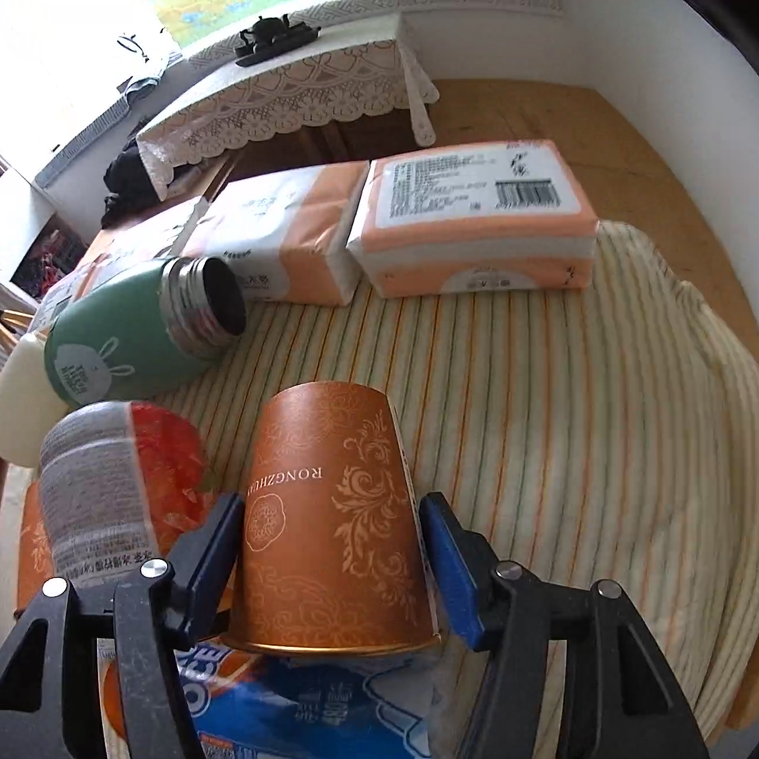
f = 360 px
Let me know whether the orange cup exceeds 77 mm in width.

nope

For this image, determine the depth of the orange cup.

83 mm

